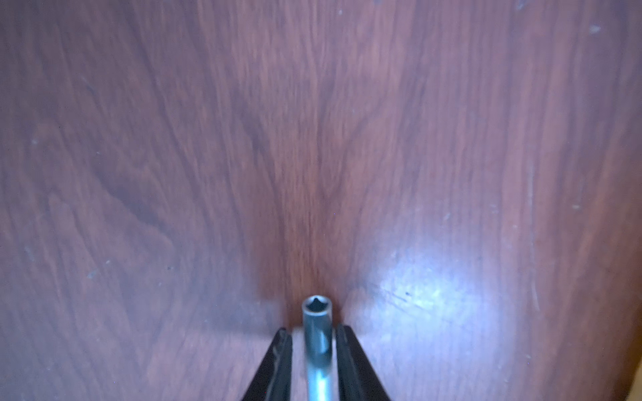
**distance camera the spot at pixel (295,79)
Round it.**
8 cm

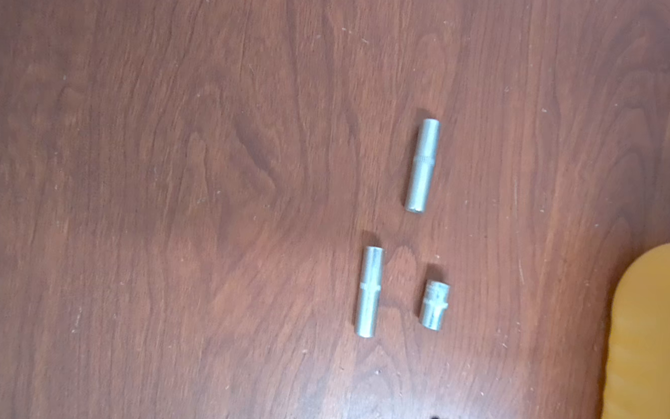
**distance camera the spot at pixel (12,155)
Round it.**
19 cm

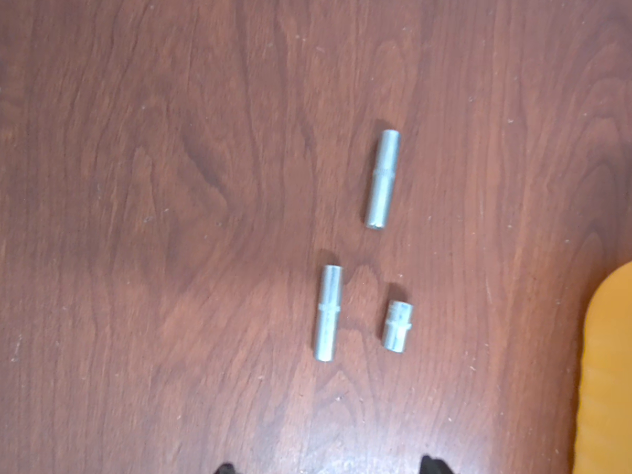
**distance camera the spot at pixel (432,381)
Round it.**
19 cm

